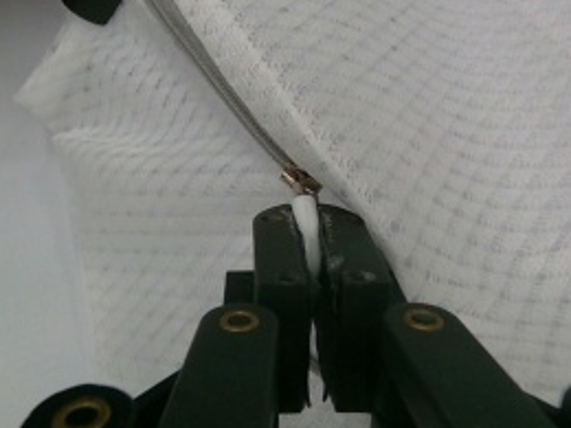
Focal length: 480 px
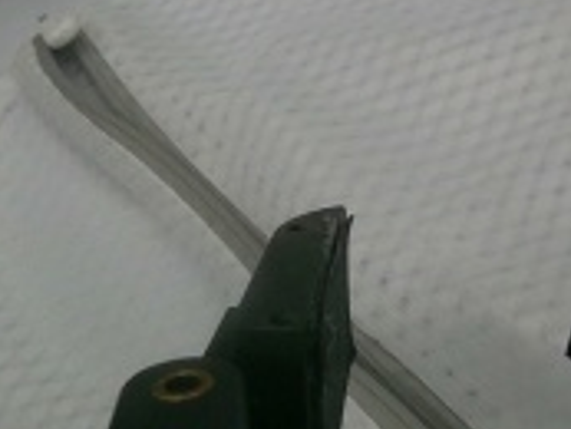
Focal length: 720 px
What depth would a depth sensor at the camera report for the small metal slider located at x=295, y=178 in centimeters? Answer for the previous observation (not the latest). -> around 11.5 cm
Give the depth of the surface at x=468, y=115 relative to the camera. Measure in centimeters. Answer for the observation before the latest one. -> around 14.6 cm
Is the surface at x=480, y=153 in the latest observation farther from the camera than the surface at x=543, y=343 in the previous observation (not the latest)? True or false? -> true
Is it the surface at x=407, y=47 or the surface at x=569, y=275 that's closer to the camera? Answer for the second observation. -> the surface at x=569, y=275
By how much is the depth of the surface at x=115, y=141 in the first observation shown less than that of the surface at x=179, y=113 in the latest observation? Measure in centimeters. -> 3.7 cm
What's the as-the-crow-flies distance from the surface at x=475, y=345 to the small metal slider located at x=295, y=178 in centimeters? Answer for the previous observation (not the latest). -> around 6.1 cm
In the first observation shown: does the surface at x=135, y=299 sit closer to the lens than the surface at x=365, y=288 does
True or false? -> false
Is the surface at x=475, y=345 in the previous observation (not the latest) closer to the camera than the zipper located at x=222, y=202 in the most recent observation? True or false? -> true
